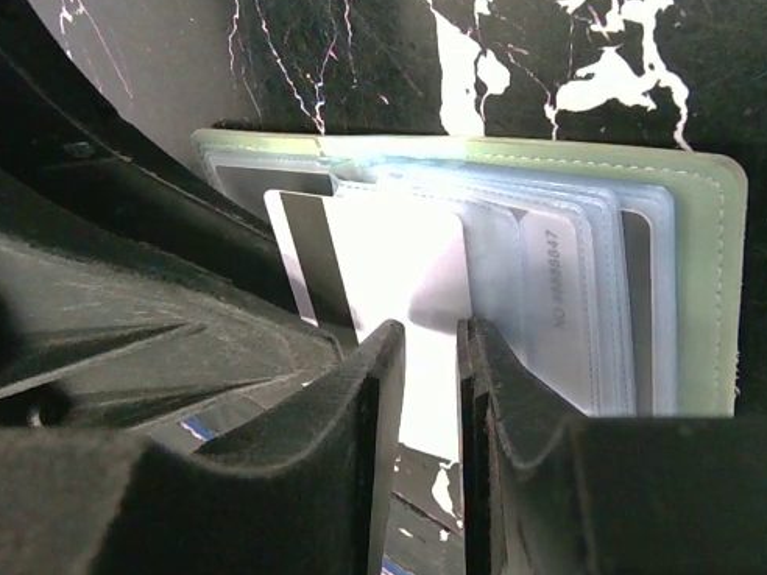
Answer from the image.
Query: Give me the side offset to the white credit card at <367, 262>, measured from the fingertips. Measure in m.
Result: left by 0.016 meters
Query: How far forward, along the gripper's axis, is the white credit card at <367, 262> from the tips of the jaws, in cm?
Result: 1.5 centimeters
